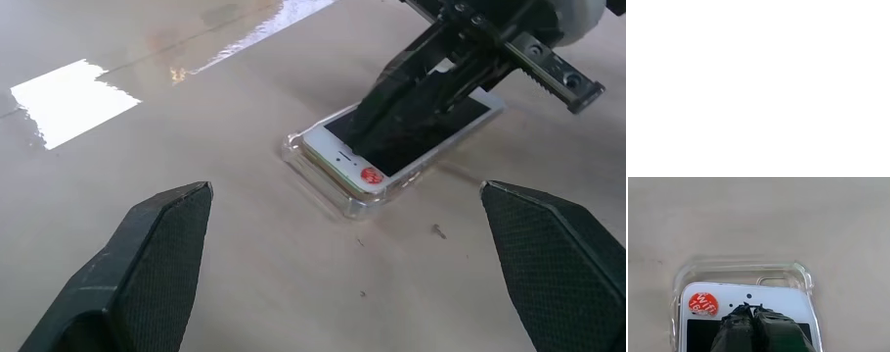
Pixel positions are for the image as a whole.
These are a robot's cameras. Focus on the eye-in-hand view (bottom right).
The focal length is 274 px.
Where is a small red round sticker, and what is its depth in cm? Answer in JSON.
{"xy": [703, 303], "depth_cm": 10.4}
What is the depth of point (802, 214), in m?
0.131
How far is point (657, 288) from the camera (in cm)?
11.1
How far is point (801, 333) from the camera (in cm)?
7.5
